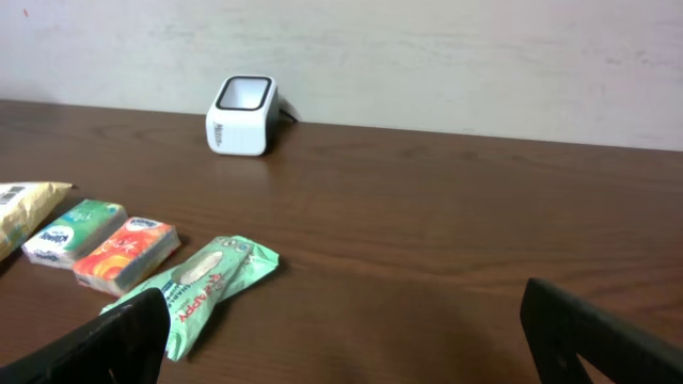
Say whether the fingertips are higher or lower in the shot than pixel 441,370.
higher
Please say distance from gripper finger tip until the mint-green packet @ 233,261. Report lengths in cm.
21.8
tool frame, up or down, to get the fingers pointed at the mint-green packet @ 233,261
down
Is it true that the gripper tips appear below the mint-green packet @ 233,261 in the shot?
yes
